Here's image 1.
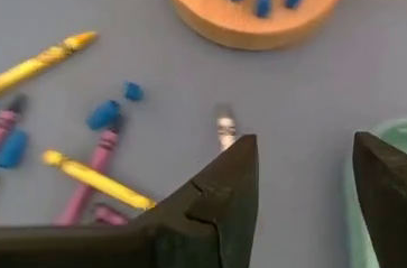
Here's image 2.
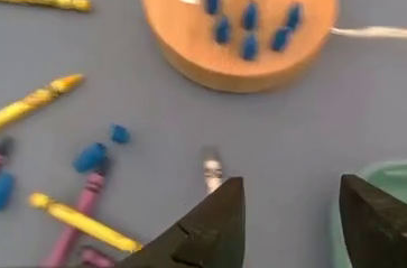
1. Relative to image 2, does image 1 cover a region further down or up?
down
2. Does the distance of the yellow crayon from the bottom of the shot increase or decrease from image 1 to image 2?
decrease
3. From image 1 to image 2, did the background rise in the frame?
no
